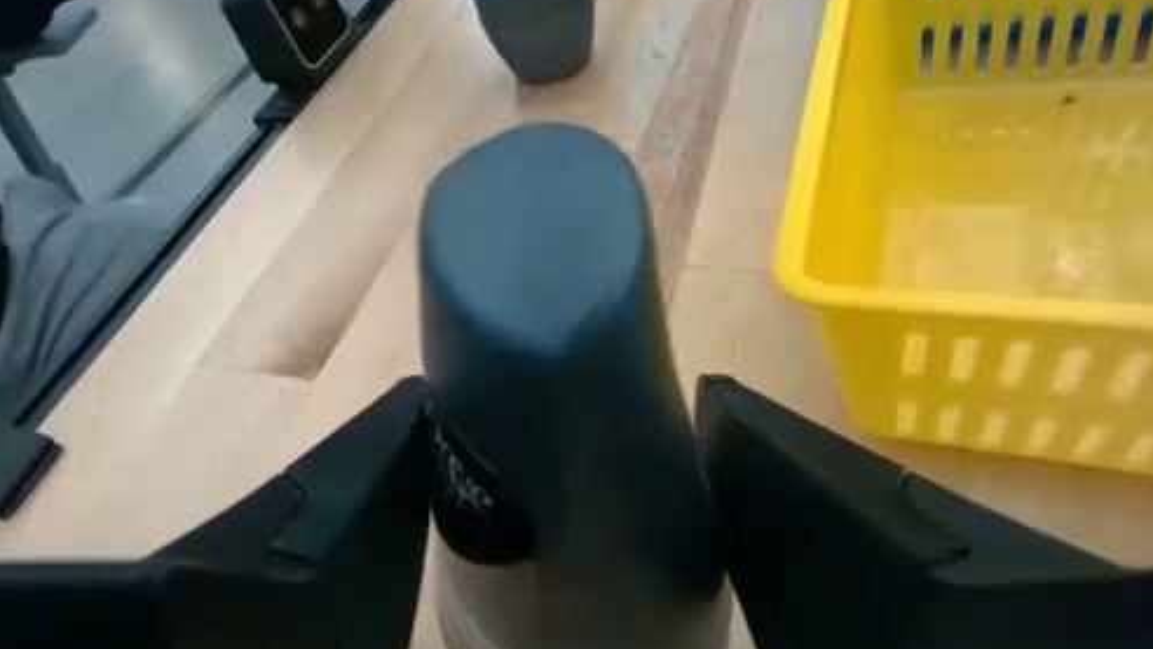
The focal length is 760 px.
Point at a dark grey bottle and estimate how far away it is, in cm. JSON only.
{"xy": [582, 554], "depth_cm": 8.0}
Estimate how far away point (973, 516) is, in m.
0.065
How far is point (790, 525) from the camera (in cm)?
7.8
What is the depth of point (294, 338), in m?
0.213
